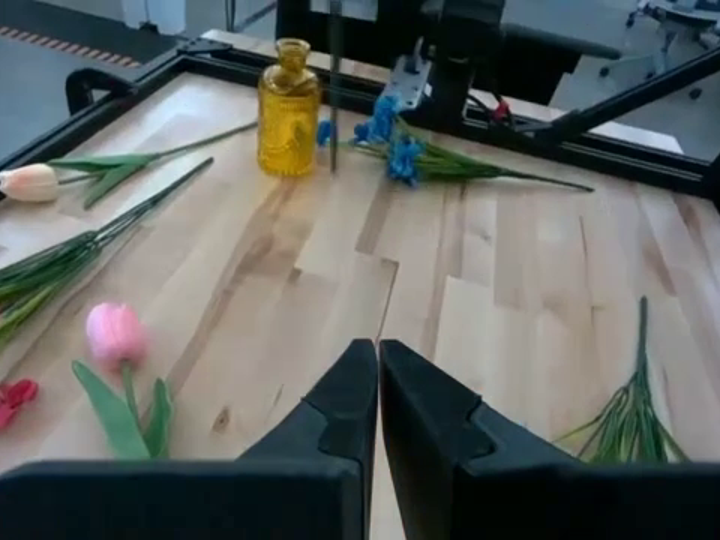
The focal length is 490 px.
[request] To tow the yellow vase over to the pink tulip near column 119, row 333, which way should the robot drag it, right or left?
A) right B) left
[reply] B)
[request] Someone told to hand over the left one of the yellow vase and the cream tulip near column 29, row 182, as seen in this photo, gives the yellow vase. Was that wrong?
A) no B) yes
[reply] B)
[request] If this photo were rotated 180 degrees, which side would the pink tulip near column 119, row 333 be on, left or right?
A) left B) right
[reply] B)
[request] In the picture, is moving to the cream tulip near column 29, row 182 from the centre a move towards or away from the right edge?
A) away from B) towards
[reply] A)
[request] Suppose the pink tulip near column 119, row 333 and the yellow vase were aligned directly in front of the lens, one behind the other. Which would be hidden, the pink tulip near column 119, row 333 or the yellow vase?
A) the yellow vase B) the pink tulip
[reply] A)
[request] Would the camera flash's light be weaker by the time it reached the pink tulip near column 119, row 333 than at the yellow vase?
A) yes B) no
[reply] B)
